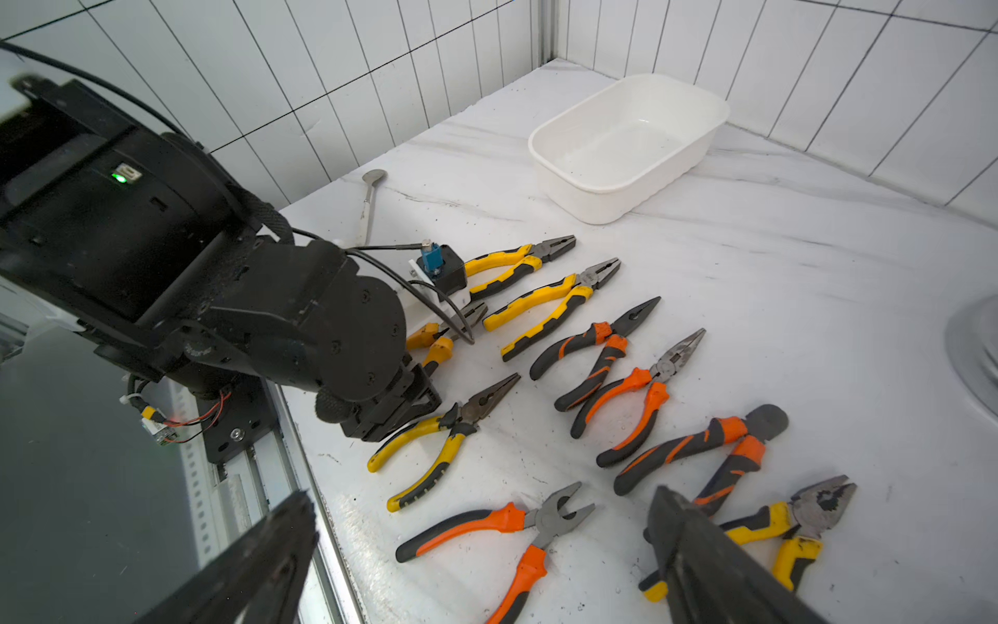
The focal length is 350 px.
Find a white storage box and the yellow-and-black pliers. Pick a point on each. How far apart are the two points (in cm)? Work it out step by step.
White storage box: pixel (632, 137), depth ~ 54.1 cm
Yellow-and-black pliers: pixel (524, 258), depth ~ 42.4 cm
Offset across the image ~ 26.4 cm
Depth offset = 54.1 - 42.4 = 11.7 cm
Total distance = sqrt(offset across the image**2 + depth offset**2) = sqrt(26.4**2 + 11.7**2) = 28.9 cm
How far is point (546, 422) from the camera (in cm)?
33.2
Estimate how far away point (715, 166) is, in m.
0.486
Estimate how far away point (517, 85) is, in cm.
69.5
